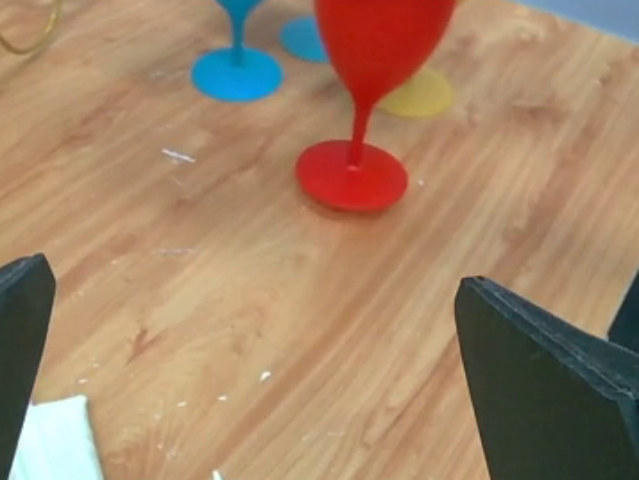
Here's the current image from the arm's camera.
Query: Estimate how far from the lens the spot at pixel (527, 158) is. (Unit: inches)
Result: 20.5 in, roughly.
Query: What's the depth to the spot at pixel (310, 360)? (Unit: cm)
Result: It's roughly 38.6 cm from the lens.
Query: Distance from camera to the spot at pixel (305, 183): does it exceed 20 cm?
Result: yes
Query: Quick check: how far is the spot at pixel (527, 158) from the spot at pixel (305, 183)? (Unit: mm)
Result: They're about 172 mm apart.
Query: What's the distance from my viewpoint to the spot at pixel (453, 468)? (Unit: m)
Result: The camera is 0.355 m from the spot at pixel (453, 468).
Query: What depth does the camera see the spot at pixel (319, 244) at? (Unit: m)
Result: The camera is 0.446 m from the spot at pixel (319, 244).
